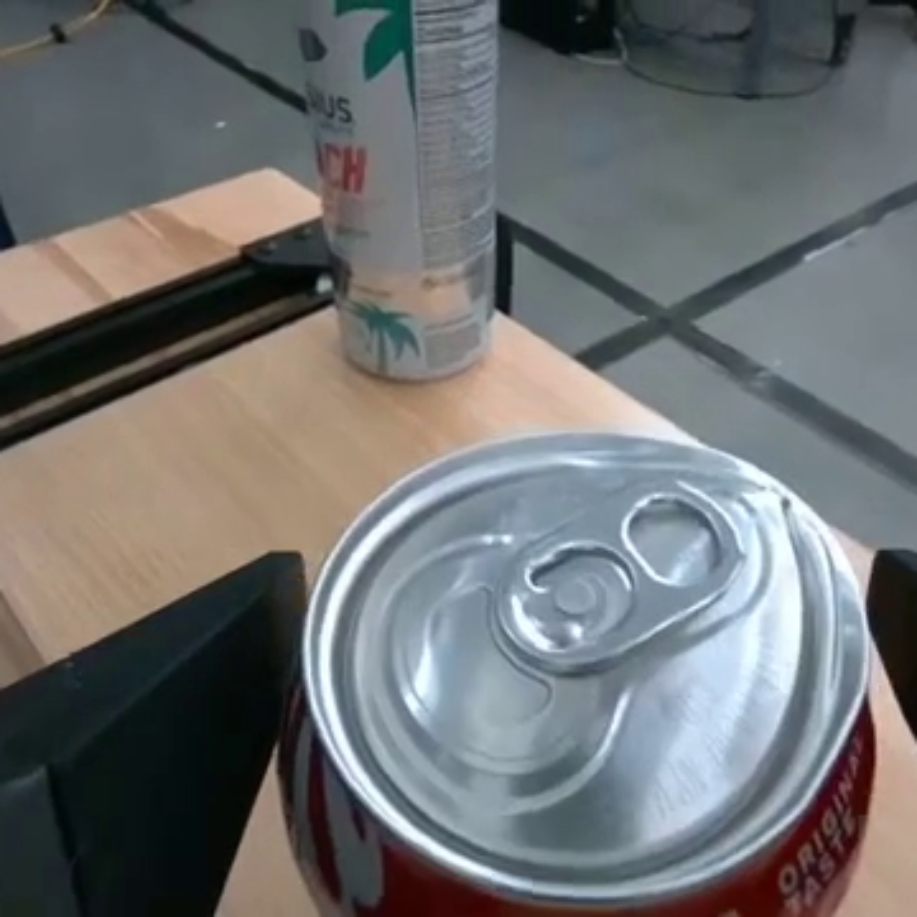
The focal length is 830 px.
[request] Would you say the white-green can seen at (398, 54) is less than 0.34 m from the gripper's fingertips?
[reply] yes
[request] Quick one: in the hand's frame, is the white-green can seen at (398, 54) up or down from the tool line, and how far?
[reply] 0.077 m up
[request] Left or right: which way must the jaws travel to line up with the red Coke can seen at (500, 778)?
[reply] left
